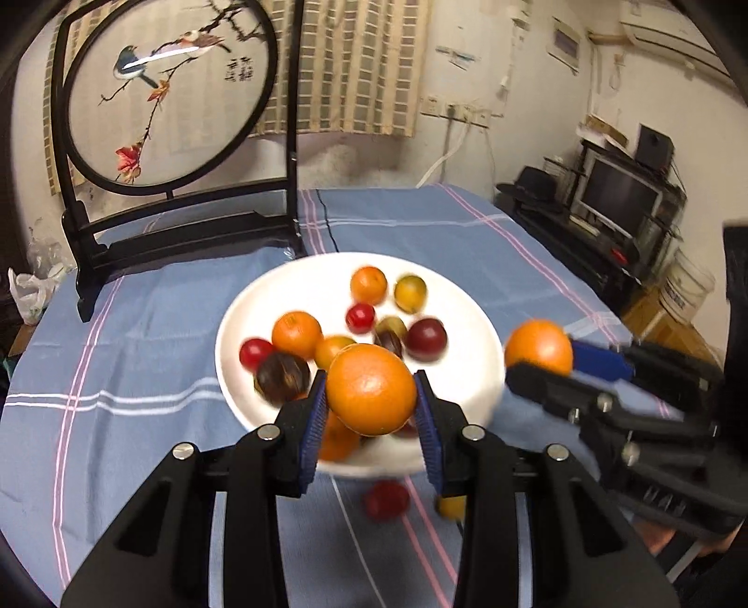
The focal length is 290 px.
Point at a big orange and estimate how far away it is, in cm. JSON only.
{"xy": [372, 389], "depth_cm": 9.7}
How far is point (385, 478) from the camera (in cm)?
18.2
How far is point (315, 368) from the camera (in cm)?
24.4
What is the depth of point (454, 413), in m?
0.089
